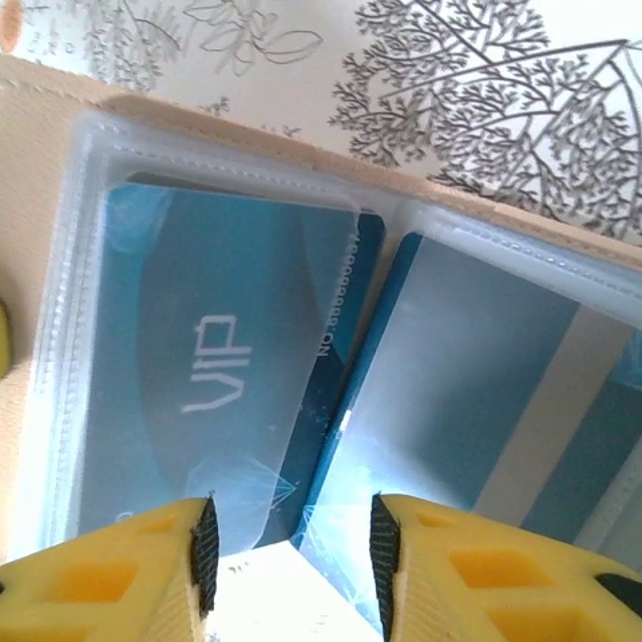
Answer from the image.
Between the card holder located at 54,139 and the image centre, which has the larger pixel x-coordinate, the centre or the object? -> the centre
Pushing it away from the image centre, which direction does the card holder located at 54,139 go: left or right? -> left
